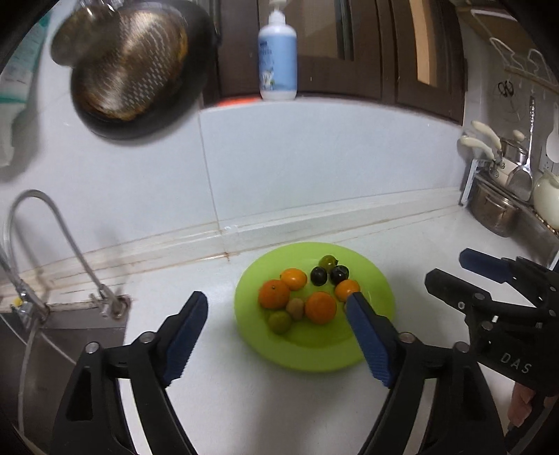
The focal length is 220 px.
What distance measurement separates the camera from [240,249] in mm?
380

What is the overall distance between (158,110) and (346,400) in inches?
15.77

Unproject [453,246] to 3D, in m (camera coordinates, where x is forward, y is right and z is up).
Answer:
(0.356, 0.388, -0.021)

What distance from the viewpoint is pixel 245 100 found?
0.275 meters

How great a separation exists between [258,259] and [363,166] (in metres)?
0.256

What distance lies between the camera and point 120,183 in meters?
0.264

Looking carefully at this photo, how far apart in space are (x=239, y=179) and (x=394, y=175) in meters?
0.319

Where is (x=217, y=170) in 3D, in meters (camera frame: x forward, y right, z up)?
(0.304, -0.090, 0.100)

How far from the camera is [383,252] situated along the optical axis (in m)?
0.359

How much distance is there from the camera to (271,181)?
1.111ft

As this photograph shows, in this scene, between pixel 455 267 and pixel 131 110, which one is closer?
pixel 131 110

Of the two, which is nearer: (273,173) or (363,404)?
(363,404)

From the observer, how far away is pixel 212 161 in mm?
293

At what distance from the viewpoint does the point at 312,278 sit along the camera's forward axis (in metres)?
0.300

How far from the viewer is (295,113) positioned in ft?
0.924

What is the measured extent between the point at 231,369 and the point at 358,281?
0.213 metres

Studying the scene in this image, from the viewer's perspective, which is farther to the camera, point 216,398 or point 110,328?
point 110,328

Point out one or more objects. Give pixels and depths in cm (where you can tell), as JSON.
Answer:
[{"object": "sink", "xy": [80, 336]}, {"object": "lime green plate", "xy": [377, 280], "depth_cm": 28.7}, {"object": "lotion bottle", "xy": [277, 56], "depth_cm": 22.7}, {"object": "curved faucet", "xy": [63, 224]}, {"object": "dark pan", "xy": [139, 66]}]
